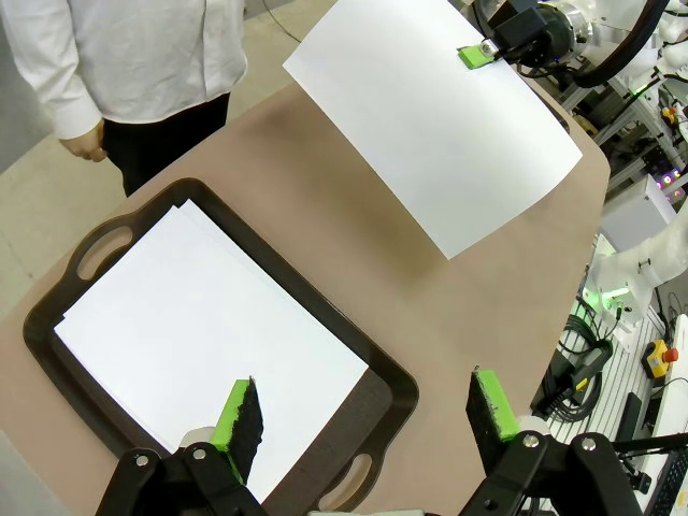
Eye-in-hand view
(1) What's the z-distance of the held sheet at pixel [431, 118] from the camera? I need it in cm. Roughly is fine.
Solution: 35 cm or so.
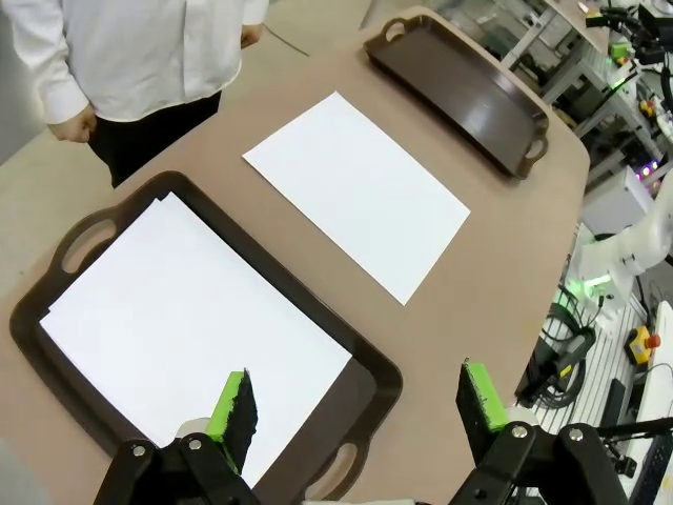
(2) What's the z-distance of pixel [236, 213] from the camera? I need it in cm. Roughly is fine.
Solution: 46 cm or so.
